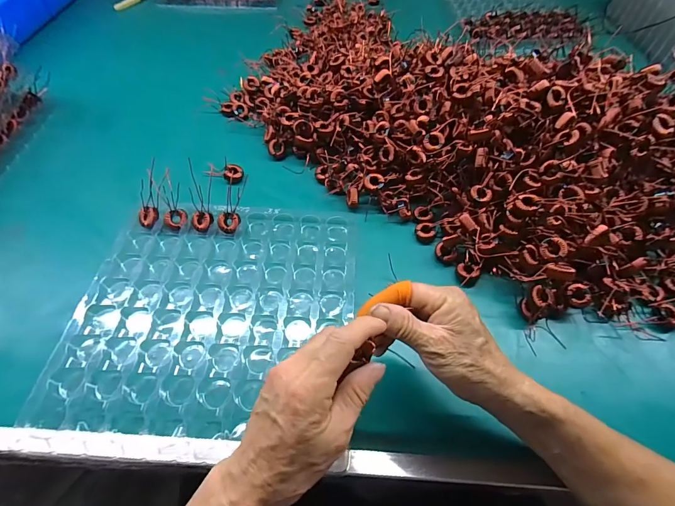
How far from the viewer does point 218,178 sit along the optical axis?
0.499 metres

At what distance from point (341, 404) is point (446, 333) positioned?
0.309ft

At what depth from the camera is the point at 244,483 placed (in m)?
0.223

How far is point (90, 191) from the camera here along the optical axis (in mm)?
504

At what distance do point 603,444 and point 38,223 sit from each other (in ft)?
2.135

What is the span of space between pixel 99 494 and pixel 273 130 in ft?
2.618

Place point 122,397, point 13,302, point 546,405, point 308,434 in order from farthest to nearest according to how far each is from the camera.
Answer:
point 13,302 → point 122,397 → point 546,405 → point 308,434

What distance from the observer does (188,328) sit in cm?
37.3

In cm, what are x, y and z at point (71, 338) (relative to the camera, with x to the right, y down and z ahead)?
(-26.5, 8.5, 35.3)

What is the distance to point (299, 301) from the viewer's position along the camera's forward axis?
0.400m

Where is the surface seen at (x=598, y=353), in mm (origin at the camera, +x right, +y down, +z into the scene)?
(276, 107, 377)

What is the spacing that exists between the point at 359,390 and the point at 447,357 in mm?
71

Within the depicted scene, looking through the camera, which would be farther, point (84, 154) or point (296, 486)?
point (84, 154)

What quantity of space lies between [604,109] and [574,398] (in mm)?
322

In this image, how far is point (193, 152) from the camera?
0.551 meters

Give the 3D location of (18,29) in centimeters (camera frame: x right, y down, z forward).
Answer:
(-65.1, -45.6, 72.5)

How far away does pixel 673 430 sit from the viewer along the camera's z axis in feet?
1.104

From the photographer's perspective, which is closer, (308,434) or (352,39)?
(308,434)

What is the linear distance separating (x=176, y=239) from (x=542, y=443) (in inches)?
16.79

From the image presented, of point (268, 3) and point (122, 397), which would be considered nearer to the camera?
point (122, 397)

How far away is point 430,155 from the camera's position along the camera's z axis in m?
0.449

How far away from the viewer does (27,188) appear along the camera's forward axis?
0.500 m

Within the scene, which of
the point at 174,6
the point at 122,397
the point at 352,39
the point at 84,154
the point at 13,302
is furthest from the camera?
the point at 174,6
